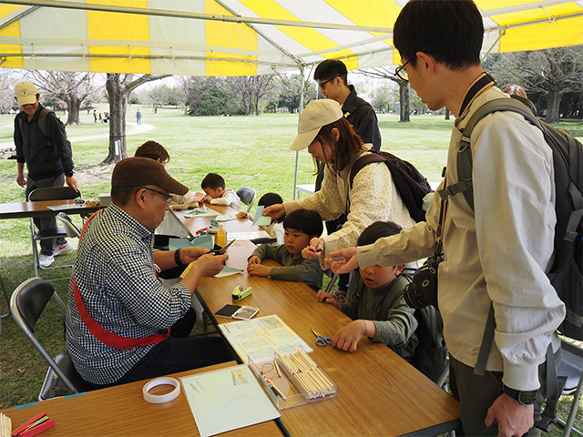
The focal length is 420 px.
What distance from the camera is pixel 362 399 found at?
1.32 m

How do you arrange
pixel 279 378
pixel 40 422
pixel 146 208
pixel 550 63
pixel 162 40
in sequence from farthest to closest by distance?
pixel 550 63
pixel 162 40
pixel 146 208
pixel 279 378
pixel 40 422

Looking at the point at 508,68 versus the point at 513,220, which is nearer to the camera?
the point at 513,220

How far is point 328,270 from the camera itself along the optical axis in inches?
114

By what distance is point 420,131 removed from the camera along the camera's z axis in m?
14.9

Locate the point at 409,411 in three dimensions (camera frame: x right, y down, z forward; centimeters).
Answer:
(35, 58, 127)

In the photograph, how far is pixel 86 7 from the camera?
147 inches

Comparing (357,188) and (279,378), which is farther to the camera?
(357,188)

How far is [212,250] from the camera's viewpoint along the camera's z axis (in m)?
2.79

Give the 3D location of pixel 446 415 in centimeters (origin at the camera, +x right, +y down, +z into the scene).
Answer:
(46, 58, 125)

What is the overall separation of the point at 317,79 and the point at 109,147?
969 cm

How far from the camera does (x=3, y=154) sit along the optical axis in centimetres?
1185

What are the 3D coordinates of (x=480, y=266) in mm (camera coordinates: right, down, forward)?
(463, 117, 1038)

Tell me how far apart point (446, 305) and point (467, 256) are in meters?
0.16

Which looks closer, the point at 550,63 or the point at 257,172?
the point at 550,63

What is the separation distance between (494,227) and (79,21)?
613cm

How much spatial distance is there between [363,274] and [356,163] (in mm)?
632

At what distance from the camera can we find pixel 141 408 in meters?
1.27

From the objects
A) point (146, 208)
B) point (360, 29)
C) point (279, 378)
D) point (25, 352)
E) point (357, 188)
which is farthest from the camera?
point (360, 29)

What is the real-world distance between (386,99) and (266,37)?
920 centimetres

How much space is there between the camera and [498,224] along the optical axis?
0.92 metres

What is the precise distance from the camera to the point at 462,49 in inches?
41.3

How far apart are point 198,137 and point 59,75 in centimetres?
479
